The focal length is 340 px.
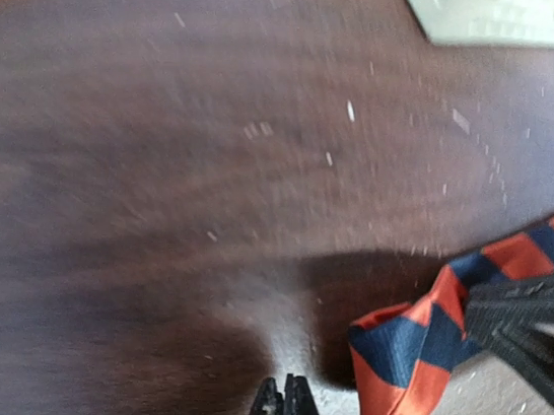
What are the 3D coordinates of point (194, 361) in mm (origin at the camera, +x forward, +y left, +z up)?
(97, 26, -48)

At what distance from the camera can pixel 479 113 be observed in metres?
0.145

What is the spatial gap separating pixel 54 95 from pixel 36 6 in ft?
0.142

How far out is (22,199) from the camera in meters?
0.087

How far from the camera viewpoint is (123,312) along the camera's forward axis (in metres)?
0.093

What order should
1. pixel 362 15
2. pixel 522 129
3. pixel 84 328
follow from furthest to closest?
1. pixel 522 129
2. pixel 362 15
3. pixel 84 328

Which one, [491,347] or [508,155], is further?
[508,155]

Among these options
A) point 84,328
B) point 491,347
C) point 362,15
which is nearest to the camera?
point 84,328

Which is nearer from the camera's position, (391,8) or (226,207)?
(226,207)

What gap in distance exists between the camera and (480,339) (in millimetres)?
113

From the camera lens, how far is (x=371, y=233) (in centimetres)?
11.9

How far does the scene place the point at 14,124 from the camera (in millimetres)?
88

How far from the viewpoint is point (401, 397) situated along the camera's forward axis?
0.080 metres

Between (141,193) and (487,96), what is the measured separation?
16.8 centimetres

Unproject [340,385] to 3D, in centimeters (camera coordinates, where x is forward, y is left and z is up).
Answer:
(11.0, -2.3, -6.4)

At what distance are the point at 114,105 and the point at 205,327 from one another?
7.7cm

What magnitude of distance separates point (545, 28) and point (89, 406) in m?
0.275

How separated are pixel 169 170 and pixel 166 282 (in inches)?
1.35

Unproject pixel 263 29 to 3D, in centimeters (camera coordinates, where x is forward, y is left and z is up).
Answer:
(11.6, 0.5, 6.6)

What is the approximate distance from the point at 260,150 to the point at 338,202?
0.105 feet

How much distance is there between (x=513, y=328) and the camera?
10.8cm

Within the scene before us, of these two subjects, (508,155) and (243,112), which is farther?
(508,155)

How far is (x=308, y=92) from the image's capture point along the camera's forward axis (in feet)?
0.388
